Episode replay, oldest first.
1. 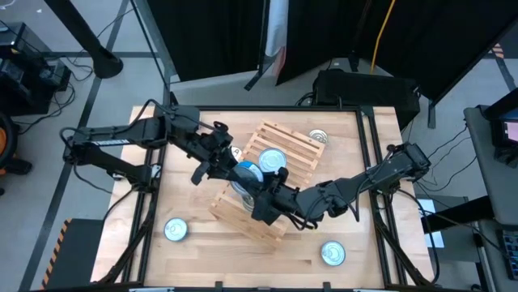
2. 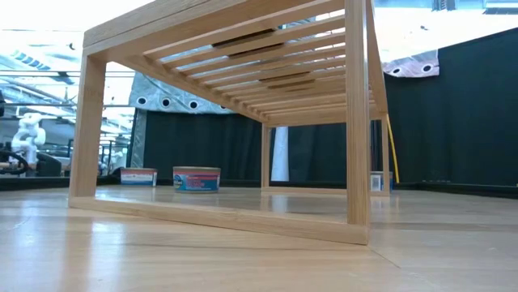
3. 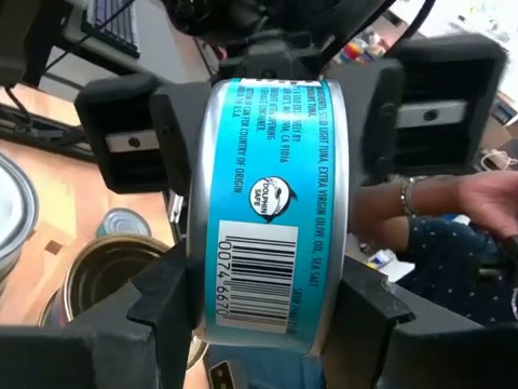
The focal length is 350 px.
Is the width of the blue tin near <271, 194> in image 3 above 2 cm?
yes
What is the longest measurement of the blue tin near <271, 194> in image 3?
I'd put the blue tin near <271, 194> in image 3 at 6.7 cm.
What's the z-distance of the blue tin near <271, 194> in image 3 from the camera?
I'd say 7.6 cm.
